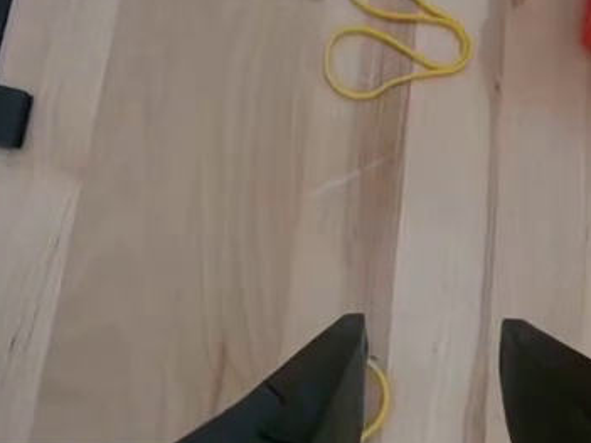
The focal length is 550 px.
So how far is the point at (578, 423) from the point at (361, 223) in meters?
0.186

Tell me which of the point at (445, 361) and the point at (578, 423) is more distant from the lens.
point at (445, 361)

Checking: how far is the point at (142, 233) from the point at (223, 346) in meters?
0.060

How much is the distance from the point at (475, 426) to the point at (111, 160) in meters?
0.199

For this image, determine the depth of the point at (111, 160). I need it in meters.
0.255

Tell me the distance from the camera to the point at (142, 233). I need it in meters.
0.248

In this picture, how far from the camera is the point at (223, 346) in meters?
0.238

